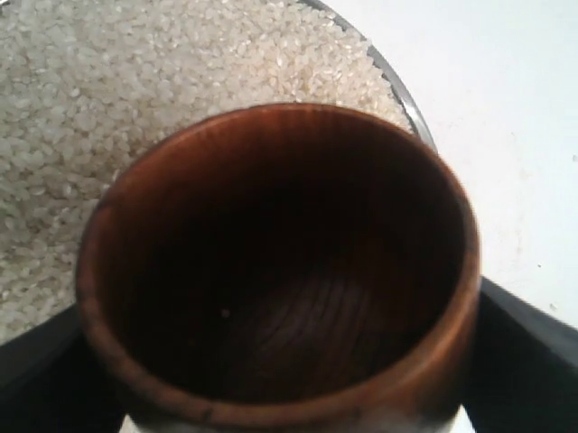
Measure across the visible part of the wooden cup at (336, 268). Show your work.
True span ≈ 6.9 cm
Opposite edges: (77, 268), (480, 268)
Apparent span = 480 - 77 = 403 px
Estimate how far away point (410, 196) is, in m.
0.103
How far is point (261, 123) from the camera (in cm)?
10.7
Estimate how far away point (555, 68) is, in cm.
29.2
